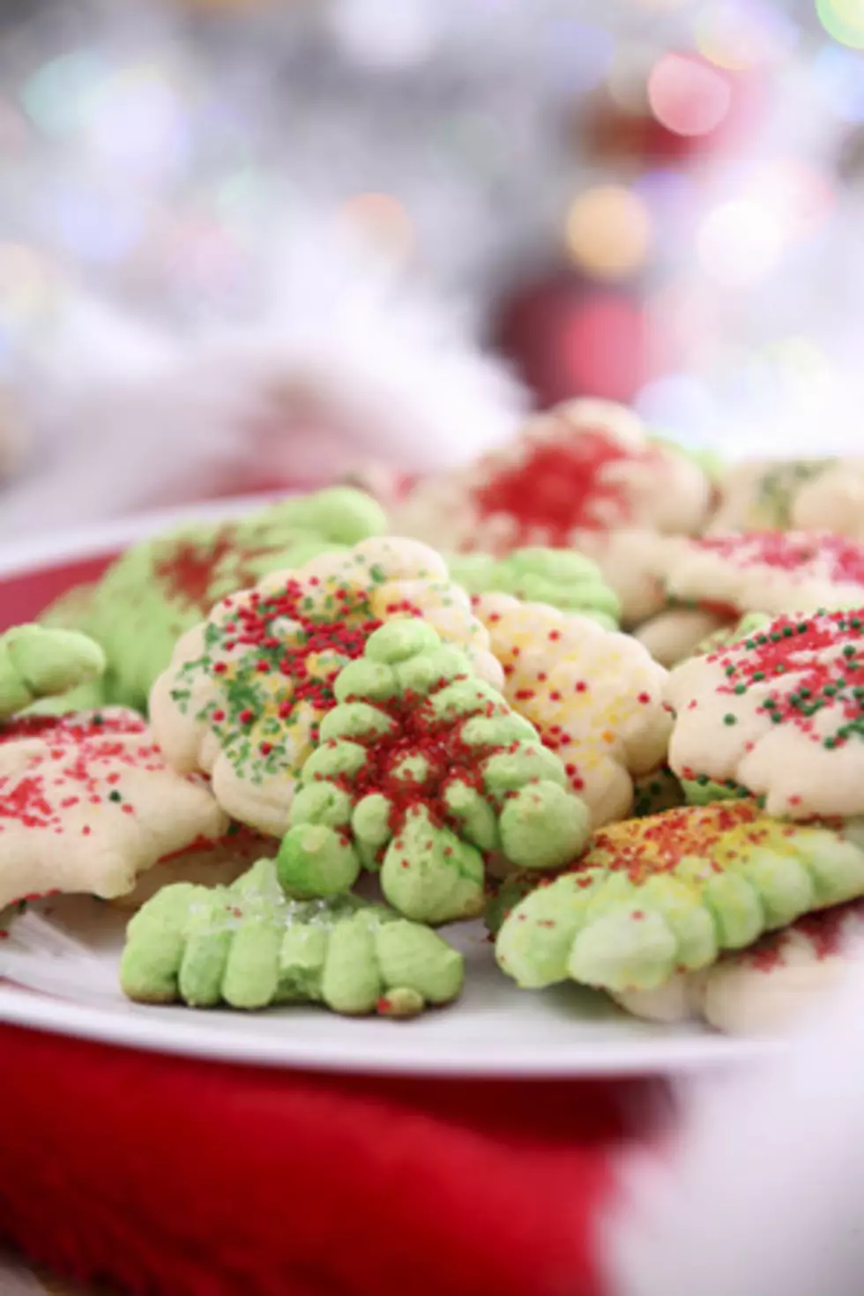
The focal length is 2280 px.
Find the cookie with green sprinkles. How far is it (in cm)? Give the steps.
Pixel: (295, 666)
Edges: (171, 763), (438, 554)
Size in the image = √((438 − 171)² + (763 − 554)²) = 339 px
Real size ≈ 4.3 cm
Distance from the camera = focal length × real size / size in the image = 2280 × 4.3 / 339 = 28.9 cm
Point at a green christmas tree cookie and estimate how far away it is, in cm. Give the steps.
Pixel: (284, 950)
Edges: (126, 937), (463, 965)
Size in the image = √((463 − 126)² + (965 − 937)²) = 338 px
Real size ≈ 3.9 cm
Distance from the camera = focal length × real size / size in the image = 2280 × 3.9 / 338 = 26.3 cm
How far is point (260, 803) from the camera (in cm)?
28.0
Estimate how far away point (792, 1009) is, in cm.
24.9
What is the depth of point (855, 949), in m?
0.253
